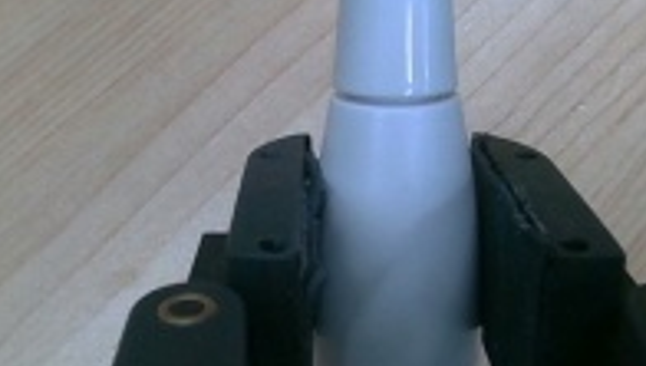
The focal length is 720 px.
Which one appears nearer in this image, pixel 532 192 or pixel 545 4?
pixel 532 192

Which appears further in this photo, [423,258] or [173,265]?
[173,265]

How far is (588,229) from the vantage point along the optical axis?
0.260 feet

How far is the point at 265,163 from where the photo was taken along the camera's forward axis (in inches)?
3.87

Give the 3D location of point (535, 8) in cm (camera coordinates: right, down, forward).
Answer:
(5.2, -4.3, 17.6)

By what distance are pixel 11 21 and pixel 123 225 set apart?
63 mm

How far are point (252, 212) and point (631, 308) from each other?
4.2 centimetres

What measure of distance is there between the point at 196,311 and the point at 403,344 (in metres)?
0.031

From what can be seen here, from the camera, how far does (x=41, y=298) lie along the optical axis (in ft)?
0.563

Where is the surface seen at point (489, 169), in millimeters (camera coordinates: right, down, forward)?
(22, -2, 95)

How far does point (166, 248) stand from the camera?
0.172 meters

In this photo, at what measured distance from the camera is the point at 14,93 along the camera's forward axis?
0.180m

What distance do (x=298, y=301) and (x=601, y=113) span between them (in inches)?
4.71

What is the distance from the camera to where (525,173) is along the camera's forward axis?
0.092 m

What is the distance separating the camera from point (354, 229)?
0.091 meters

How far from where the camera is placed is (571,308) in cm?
7.6

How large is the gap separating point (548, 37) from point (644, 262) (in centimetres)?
5.7

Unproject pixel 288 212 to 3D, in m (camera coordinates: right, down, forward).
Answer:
(-0.004, 0.003, 0.085)

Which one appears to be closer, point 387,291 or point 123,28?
point 387,291

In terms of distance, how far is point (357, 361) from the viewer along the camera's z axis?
0.095 meters

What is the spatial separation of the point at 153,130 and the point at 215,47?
26mm
